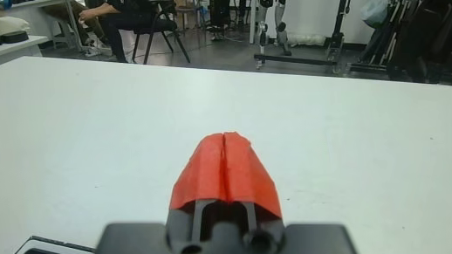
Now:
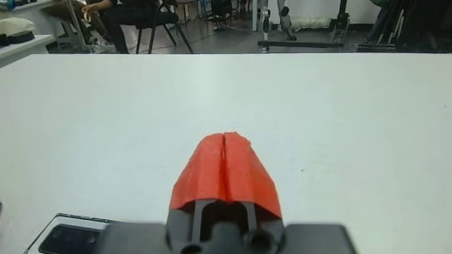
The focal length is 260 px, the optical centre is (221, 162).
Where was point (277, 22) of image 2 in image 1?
[274, 36]
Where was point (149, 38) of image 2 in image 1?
[146, 44]
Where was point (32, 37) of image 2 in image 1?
[26, 38]
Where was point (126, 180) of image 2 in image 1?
[109, 199]
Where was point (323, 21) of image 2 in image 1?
[318, 38]
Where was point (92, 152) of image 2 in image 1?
[75, 166]
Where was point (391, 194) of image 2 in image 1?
[377, 230]
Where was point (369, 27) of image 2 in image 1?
[362, 47]
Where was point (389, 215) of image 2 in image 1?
[375, 253]
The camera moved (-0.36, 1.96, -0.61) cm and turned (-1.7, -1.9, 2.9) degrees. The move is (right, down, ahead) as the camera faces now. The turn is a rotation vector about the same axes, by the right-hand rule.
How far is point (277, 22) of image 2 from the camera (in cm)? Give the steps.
In image 1: (274, 36)
Lens distortion: small
With the camera's turn undone = (274, 36) rotated by (1.7, 1.9, -2.9) degrees = (277, 23)
Disparity in y = 23 - 22 = 1 px, too small to triangulate
Depth ≈ 306.9 cm
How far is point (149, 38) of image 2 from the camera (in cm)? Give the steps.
In image 1: (146, 44)
Lens distortion: small
With the camera's turn undone = (146, 44) rotated by (1.7, 1.9, -2.9) degrees = (148, 40)
Disparity in y = 40 - 38 = 2 px, too small to triangulate
Depth ≈ 297.9 cm
